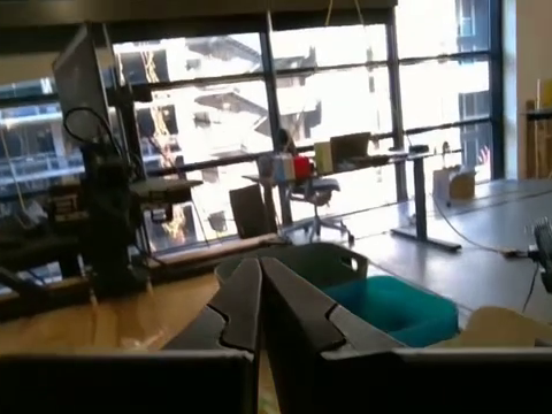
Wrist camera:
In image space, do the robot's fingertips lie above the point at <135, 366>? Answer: Yes
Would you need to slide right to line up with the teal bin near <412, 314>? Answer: Yes
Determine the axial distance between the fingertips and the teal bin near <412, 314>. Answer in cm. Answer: 27.3 cm
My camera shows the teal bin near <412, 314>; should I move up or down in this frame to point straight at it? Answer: Down
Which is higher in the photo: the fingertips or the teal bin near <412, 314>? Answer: The fingertips
